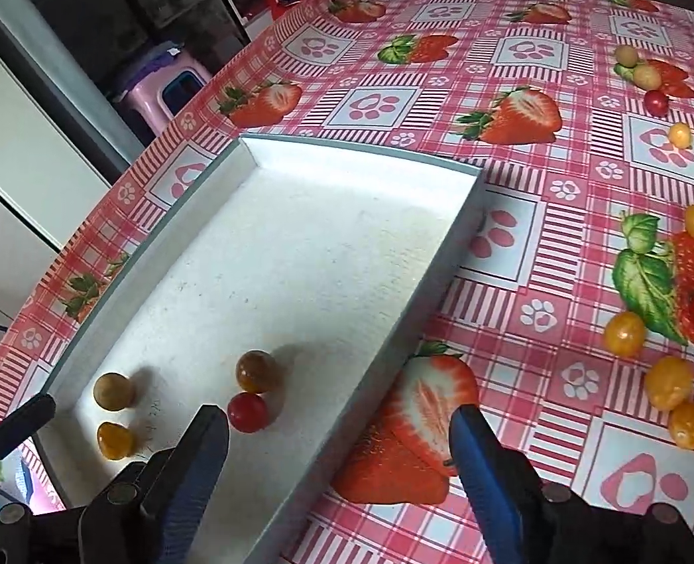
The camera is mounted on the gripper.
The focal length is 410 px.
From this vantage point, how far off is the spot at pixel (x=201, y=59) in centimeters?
Approximately 167.7 cm.
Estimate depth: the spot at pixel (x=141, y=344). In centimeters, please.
Approximately 26.5 cm.
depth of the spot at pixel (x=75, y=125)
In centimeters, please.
Approximately 100.9 cm.
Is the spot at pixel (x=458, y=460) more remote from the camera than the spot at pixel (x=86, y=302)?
No.
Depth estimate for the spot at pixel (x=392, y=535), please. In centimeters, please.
Approximately 15.6 cm.
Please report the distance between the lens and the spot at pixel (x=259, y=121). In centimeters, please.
Approximately 38.8 cm.
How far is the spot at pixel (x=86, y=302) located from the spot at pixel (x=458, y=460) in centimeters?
Approximately 32.1 cm.
